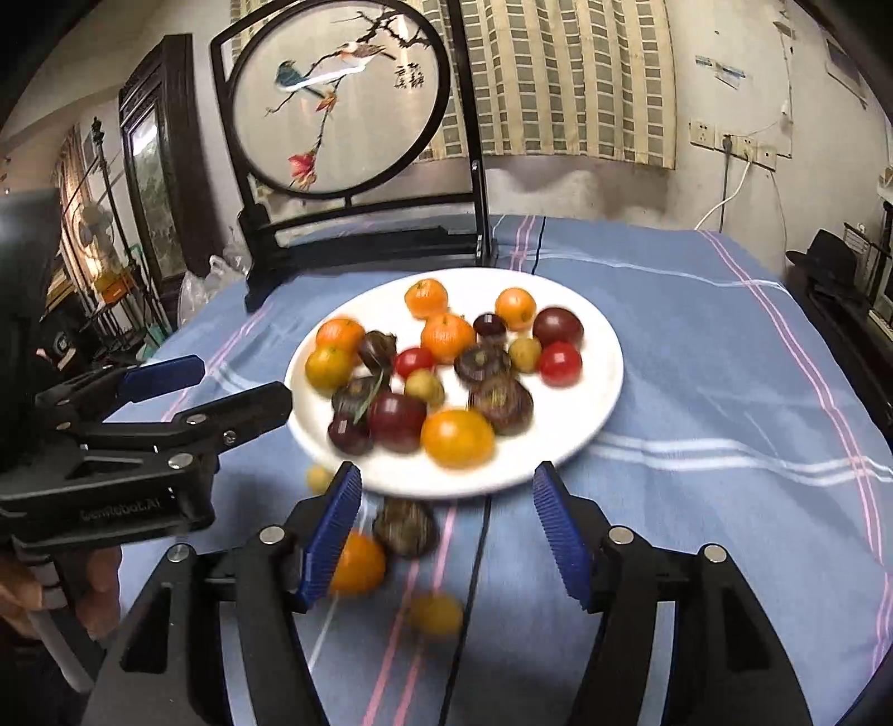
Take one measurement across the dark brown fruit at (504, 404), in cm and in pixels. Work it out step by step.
True size ≈ 3.9 cm
Edge pixels: (482, 383), (527, 426)
Size in the image = √((527 - 482)² + (426 - 383)²) = 62 px
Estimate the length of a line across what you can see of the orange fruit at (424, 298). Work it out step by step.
True size ≈ 4.0 cm
Edge pixels: (406, 305), (447, 291)
Size in the image = √((447 - 406)² + (305 - 291)²) = 43 px
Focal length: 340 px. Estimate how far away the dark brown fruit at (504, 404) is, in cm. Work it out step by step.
Distance = focal length · true size / size in the image = 340 · 3.9 / 62 = 21.4 cm
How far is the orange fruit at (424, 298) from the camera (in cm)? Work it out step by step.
Distance = focal length · true size / size in the image = 340 · 4.0 / 43 = 31.6 cm
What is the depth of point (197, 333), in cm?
40.2
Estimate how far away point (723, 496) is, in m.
0.152
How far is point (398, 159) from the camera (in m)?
0.348
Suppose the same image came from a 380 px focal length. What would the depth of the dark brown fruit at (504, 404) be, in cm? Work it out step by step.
Distance = focal length · true size / size in the image = 380 · 3.9 / 62 = 23.9 cm
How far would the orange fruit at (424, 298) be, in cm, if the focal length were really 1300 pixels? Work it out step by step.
Distance = focal length · true size / size in the image = 1300 · 4.0 / 43 = 120.9 cm
